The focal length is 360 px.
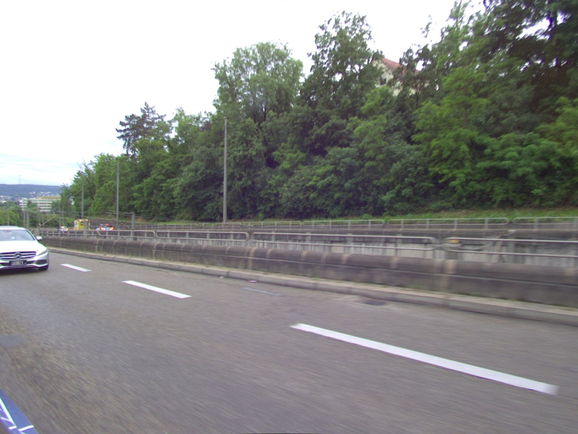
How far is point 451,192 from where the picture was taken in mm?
25573

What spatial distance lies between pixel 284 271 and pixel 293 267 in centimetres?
31

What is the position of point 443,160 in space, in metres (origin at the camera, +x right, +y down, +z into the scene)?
(10.84, -3.85, 25.58)

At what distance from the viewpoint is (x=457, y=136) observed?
78.0ft

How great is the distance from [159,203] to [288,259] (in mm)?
44861

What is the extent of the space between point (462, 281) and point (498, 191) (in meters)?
18.9

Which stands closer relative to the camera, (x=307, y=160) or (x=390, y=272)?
(x=390, y=272)

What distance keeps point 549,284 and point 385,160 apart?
24.9 meters

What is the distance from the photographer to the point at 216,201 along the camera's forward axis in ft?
136

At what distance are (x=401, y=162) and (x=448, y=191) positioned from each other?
4.29 meters

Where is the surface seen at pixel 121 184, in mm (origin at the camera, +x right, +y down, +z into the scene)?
(-29690, -5616, 63393)

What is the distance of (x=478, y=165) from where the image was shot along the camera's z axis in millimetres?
23771

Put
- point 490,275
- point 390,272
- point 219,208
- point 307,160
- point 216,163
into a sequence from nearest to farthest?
point 490,275
point 390,272
point 307,160
point 219,208
point 216,163

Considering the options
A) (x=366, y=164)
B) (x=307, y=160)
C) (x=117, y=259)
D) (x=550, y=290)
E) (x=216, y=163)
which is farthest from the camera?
(x=216, y=163)

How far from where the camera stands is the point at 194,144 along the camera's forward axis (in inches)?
2115

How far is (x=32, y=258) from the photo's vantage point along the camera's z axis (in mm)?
12184

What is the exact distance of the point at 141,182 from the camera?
58.3m

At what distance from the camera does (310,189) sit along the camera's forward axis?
32045mm

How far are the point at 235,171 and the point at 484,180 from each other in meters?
23.1

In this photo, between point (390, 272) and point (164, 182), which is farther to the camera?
point (164, 182)

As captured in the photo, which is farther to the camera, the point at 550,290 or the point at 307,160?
the point at 307,160

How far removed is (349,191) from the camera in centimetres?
3012

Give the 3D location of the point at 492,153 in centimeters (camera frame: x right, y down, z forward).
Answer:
(1426, -434, 2554)
